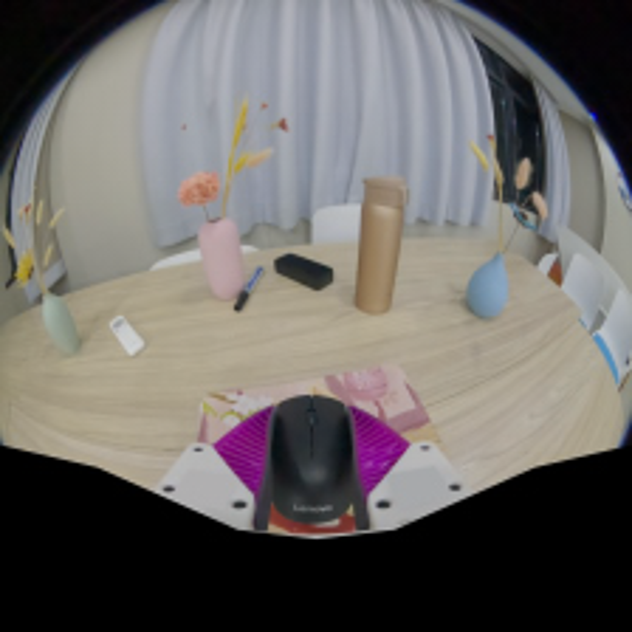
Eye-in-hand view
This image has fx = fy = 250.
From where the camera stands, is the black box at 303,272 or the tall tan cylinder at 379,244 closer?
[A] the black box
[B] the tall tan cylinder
B
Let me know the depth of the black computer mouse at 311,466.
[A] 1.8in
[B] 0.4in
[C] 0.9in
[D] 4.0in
D
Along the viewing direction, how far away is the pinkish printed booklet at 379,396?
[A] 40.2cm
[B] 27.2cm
B
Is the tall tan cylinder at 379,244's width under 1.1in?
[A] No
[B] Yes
A
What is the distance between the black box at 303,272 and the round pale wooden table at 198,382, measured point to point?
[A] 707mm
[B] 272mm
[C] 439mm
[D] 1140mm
B
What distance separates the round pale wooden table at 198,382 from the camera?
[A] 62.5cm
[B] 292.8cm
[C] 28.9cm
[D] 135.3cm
C
